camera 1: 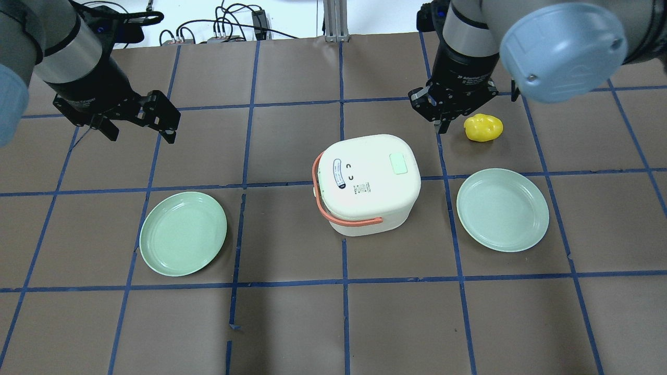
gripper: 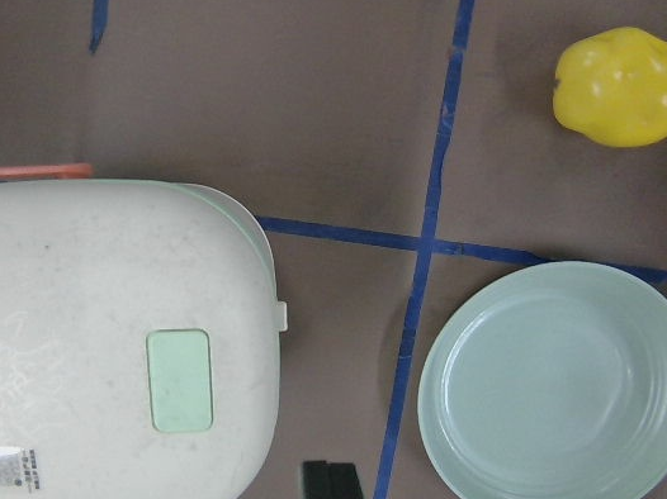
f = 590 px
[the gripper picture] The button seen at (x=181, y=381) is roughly 2.6 cm across.
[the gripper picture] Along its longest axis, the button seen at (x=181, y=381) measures 4.5 cm.
